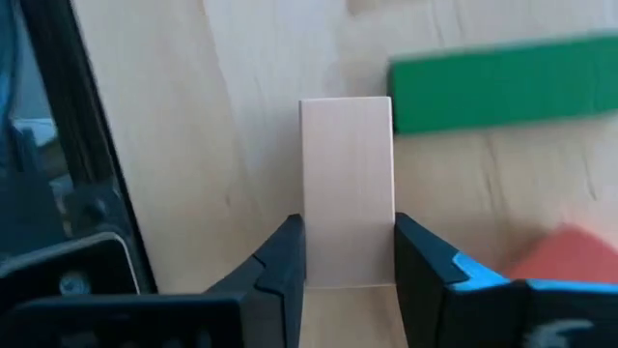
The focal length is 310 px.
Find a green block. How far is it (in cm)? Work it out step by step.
Pixel: (484, 87)
Edge pixels: (501, 48), (510, 122)
Size in pixels = √((510 - 501)² + (122 - 48)²) = 75 px
Real size ≈ 2.3 cm
Depth = focal length · real size / size in pixels = 310 · 2.3 / 75 = 9.5 cm
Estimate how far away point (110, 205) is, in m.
0.12
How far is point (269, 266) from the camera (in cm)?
7.0
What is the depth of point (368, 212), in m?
0.10
